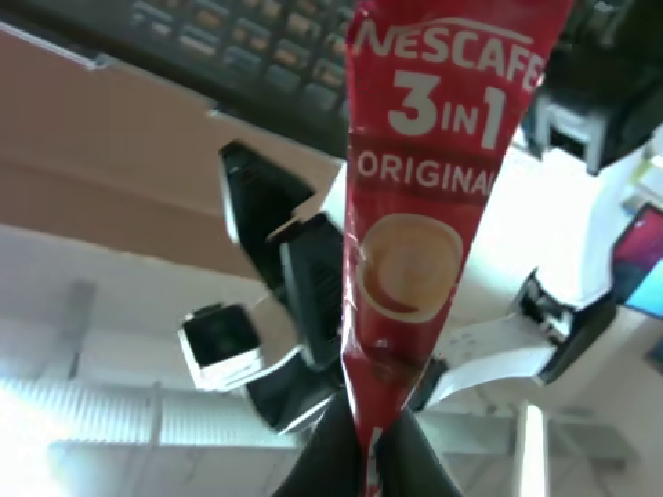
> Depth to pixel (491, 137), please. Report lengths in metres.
0.068 metres.
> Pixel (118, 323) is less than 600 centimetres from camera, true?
Yes.
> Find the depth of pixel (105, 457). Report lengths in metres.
1.800 metres.
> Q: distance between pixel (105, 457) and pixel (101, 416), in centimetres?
15.9 centimetres.
